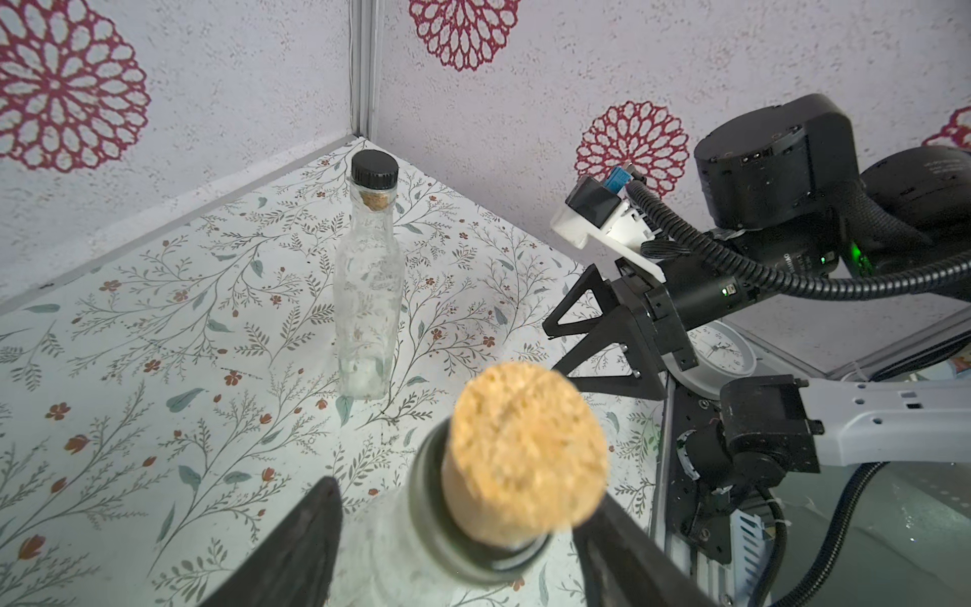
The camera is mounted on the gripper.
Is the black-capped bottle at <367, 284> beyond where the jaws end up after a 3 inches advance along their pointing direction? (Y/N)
Y
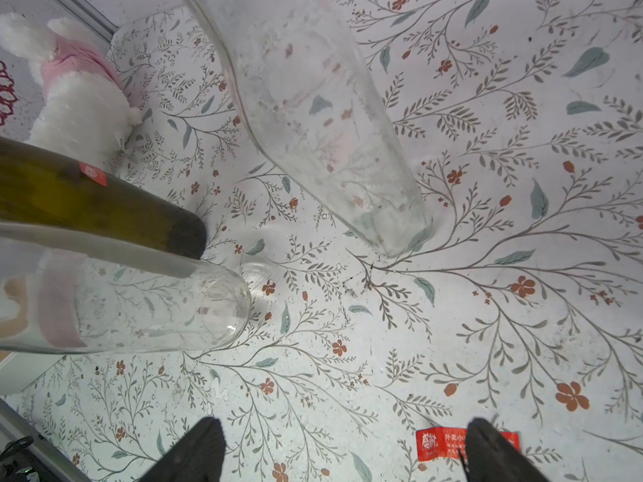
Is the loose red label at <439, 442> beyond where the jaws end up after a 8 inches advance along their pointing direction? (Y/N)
N
